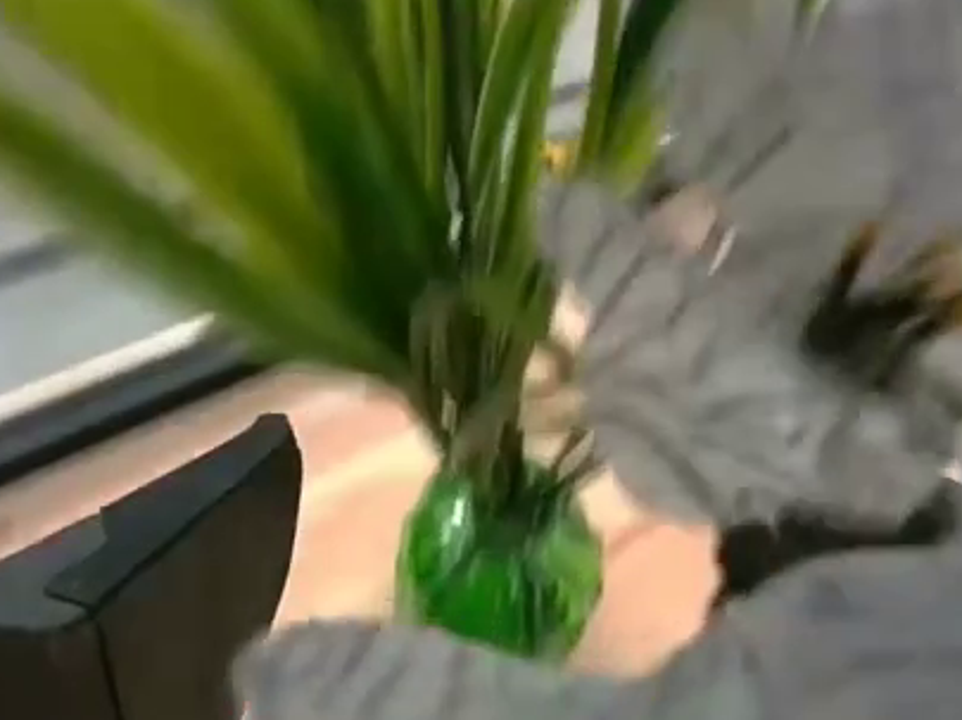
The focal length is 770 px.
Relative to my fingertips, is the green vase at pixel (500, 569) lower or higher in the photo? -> lower
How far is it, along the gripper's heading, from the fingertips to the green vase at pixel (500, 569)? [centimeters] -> 7.9
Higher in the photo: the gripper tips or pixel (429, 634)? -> the gripper tips
